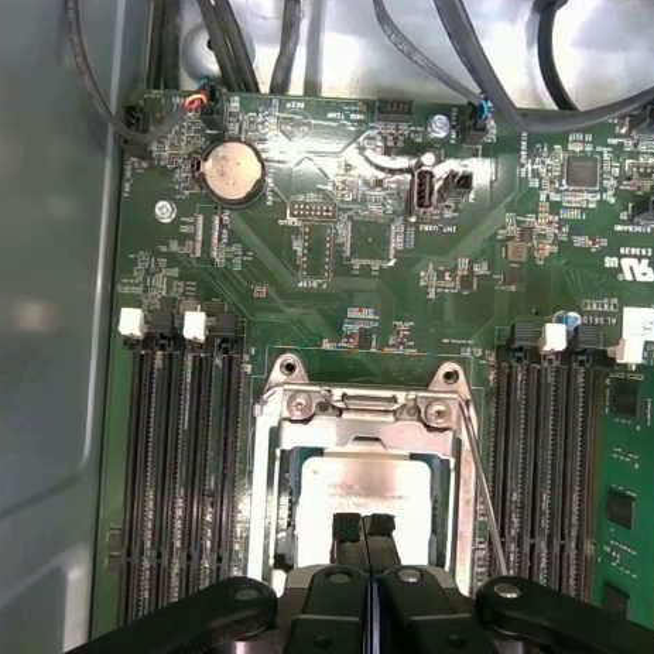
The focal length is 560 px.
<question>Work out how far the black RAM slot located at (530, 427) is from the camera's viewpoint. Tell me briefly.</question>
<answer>Looking through the camera, the black RAM slot located at (530, 427) is about 7.5 in away.</answer>
